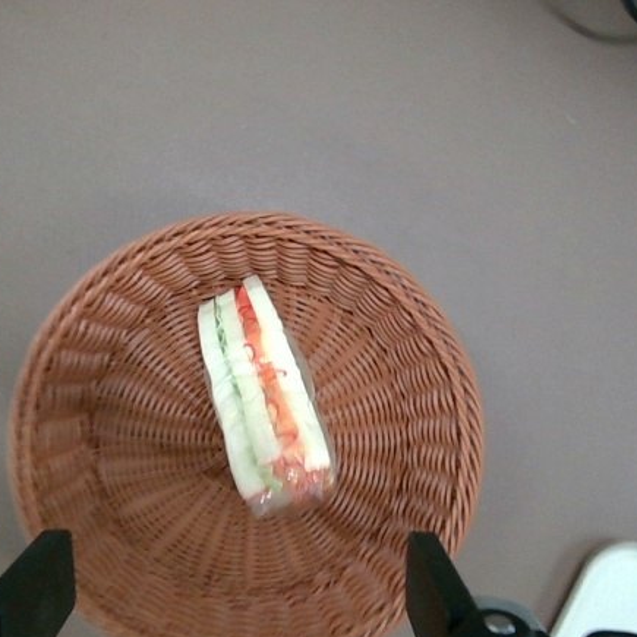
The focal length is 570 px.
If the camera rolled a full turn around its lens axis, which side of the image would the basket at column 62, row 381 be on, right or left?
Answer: left
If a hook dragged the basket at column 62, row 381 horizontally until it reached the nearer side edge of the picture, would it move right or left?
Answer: left
